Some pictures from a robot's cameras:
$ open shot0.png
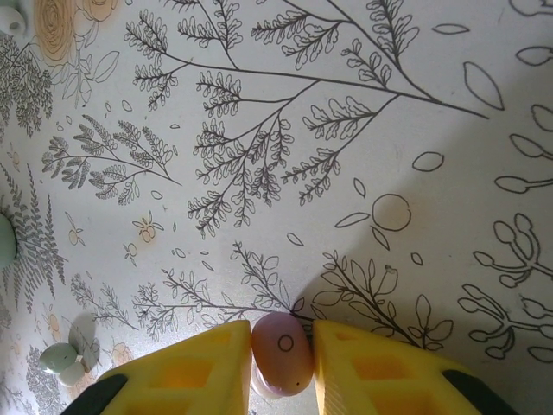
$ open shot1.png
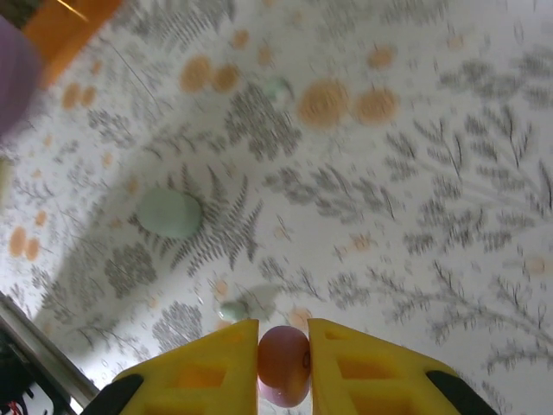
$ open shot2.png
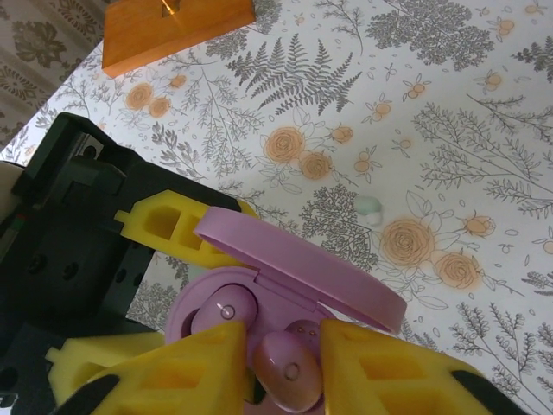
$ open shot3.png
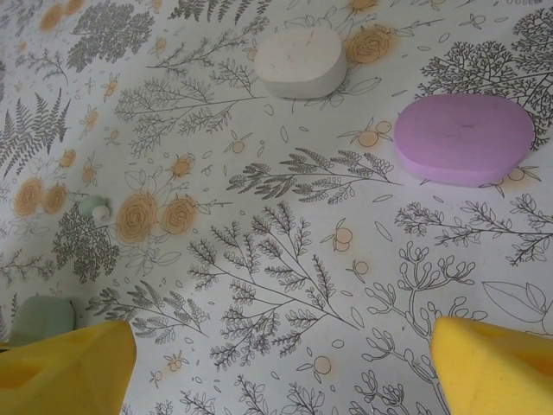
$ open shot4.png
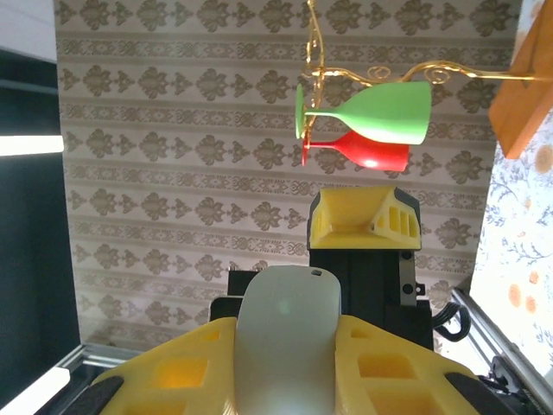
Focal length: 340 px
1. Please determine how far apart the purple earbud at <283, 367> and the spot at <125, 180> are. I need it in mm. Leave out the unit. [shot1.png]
325
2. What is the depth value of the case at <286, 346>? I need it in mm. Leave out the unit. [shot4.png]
83
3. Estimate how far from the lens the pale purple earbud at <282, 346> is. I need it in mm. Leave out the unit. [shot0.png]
88
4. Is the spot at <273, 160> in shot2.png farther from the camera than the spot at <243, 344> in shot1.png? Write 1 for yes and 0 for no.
1
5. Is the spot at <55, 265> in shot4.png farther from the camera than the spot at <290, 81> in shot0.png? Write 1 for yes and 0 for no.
1
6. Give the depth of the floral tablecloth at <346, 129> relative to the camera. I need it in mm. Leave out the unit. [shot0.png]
81
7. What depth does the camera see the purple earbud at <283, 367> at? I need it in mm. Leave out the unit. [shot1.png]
84
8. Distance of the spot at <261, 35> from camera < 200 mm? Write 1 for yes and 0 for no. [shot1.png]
0
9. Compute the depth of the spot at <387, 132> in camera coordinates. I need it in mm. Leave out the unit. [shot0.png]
76
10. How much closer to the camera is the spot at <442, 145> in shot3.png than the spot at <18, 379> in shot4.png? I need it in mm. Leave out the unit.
2261
